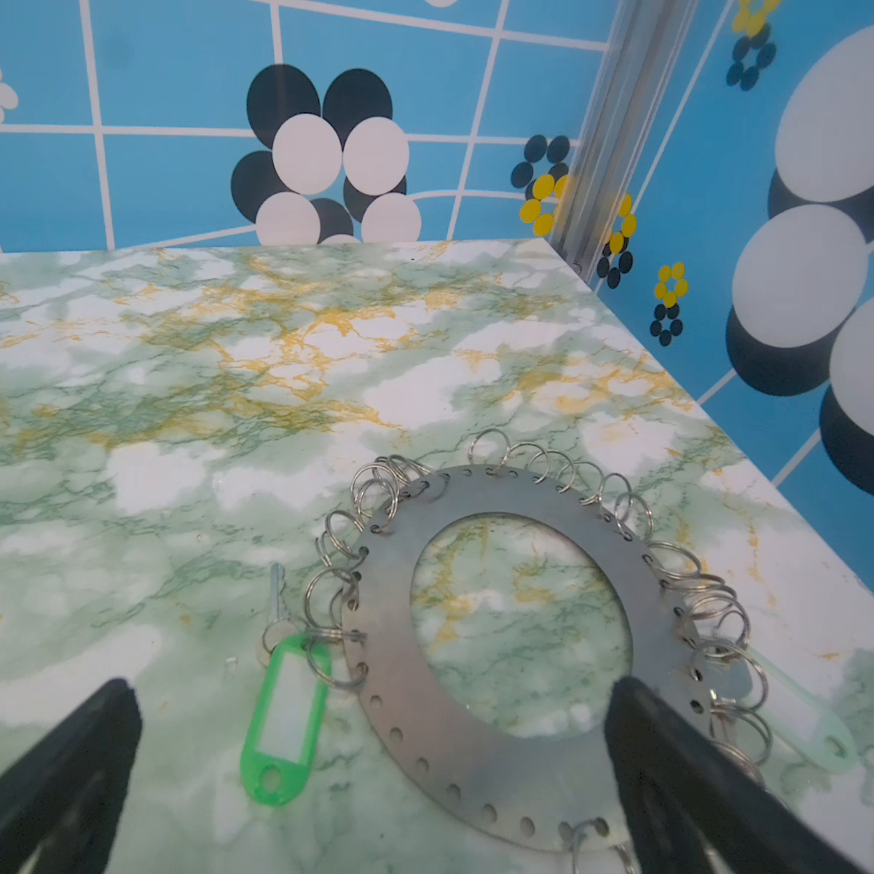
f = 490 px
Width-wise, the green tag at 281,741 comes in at 2.3 centimeters.
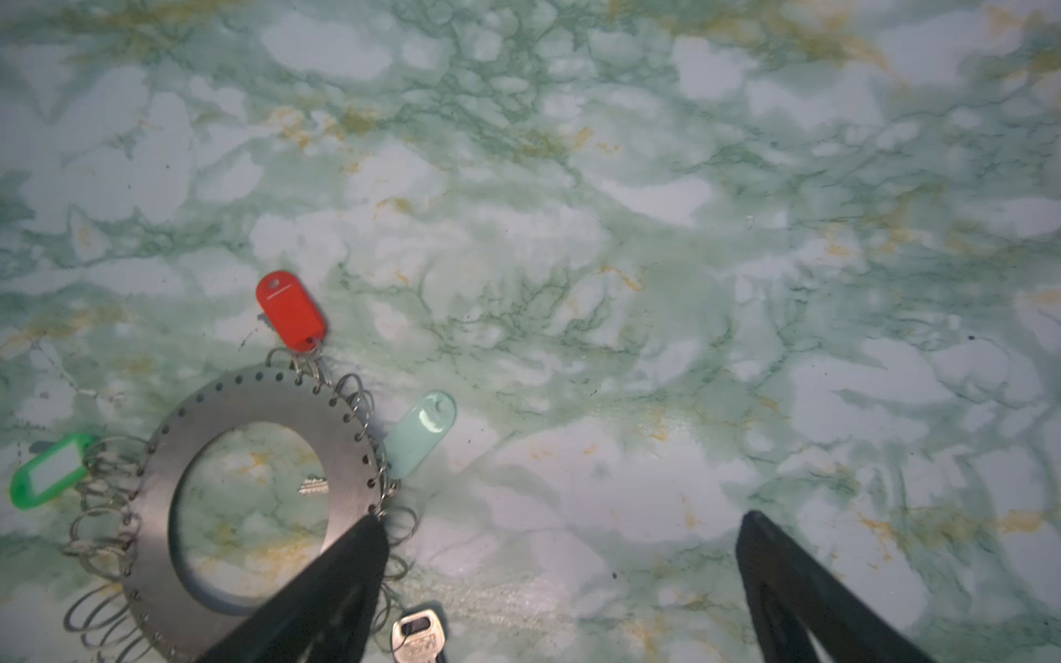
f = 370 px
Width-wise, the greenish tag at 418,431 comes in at 2.3 centimeters.
